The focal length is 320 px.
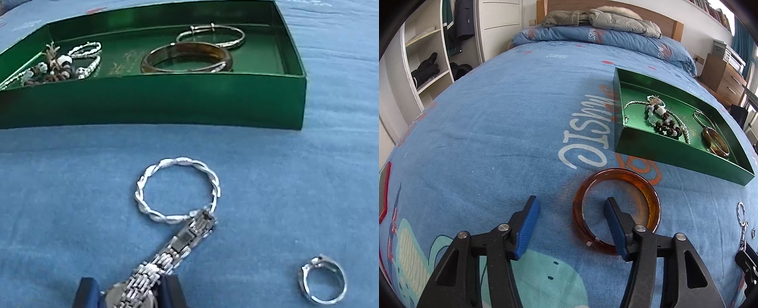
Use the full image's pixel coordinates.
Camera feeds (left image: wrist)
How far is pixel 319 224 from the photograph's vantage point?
5.18 inches

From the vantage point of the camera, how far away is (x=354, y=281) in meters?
0.11

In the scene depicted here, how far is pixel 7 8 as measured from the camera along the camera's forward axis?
117.1 cm

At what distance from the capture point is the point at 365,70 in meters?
0.26

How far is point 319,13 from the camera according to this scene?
428 mm

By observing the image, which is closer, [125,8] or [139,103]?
[139,103]

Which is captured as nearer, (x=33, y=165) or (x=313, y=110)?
(x=33, y=165)

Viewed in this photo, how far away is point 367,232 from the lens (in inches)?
4.95

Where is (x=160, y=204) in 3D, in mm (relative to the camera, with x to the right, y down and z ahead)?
(-14, 23, 148)

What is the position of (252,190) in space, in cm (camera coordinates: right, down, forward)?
(3.0, 1.7, 15.0)

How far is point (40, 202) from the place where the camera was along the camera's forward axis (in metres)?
0.16

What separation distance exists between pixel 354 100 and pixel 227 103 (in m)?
0.10

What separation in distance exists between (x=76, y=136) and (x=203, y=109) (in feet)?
0.28

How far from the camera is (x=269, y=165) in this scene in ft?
0.53

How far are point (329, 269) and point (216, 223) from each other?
53mm

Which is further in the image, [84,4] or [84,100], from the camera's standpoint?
[84,4]

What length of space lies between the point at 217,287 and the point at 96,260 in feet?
0.17

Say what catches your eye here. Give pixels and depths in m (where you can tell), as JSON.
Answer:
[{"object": "green tray", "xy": [123, 110], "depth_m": 0.201}, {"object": "twisted silver bangle", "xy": [179, 165]}, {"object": "silver ring", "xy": [317, 262]}]
